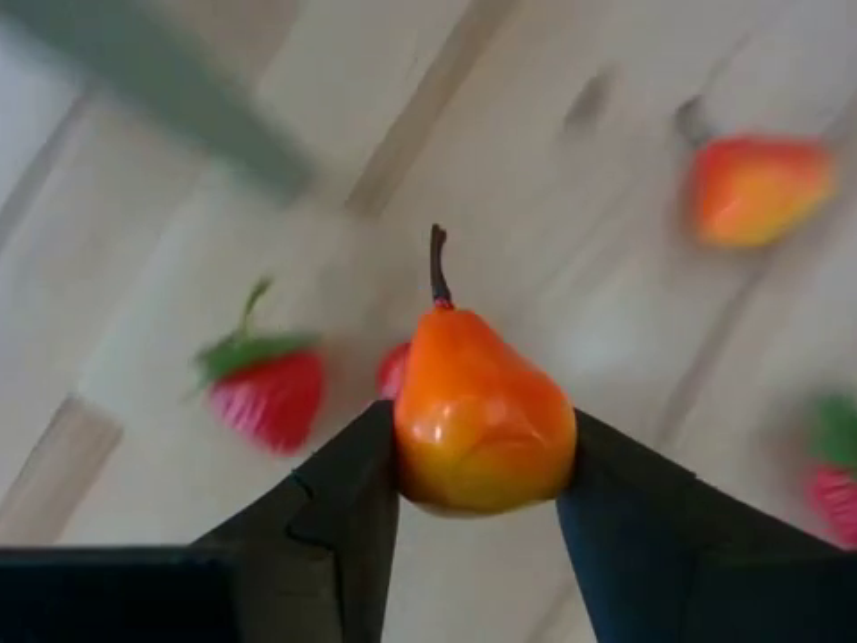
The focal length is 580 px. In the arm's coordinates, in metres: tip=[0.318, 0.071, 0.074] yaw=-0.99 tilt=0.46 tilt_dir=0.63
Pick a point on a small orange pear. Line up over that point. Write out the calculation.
Small orange pear: pixel (482, 424)
Spot straight below the gripper: (476, 427)
Offset right in the image ≈ 0.000 m
Offset up in the image ≈ 0.002 m
Image right, in the arm's axes = (cos(yaw), sin(yaw)) = (cos(-0.99), sin(-0.99)) = (0.549, -0.836)
Image up, in the arm's axes = (-sin(yaw), cos(yaw)) = (0.836, 0.549)
Move = offset right * image right + offset up * image up = 0.000 * (0.549, -0.836) + 0.002 * (0.836, 0.549) = (0.002, 0.001) m
New position = tip + move = (0.318, 0.071) + (0.002, 0.001) = (0.320, 0.072) m
Distance to move = sqrt(0.002^2 + 0.001^2) = 0.002 m
Already lined up (within 0.02 m)? 0.002 < 0.02, so yes
